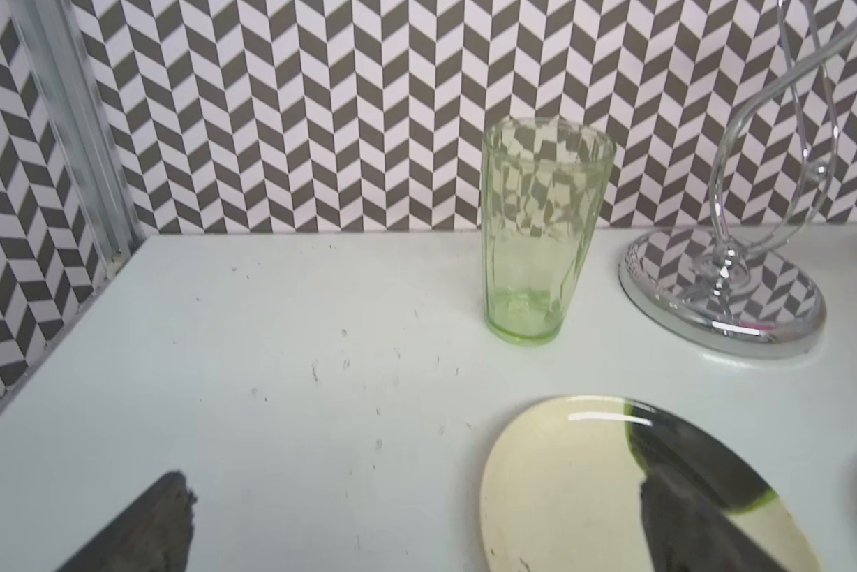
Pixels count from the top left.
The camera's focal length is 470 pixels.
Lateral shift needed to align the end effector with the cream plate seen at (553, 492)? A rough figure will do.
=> Right 0.08 m
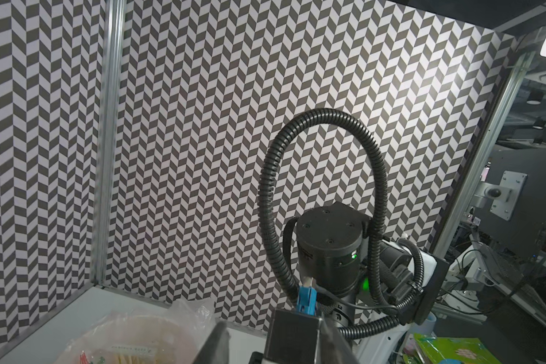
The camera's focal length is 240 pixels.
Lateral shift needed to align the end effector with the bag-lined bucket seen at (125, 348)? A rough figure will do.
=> Left 0.22 m
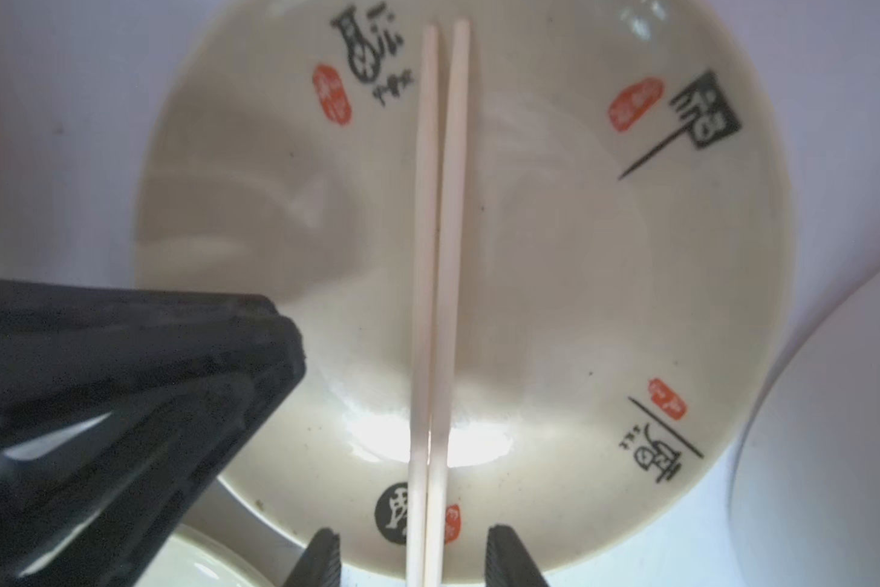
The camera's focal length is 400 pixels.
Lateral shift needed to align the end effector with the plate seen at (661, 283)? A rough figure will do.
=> Right 0.07 m
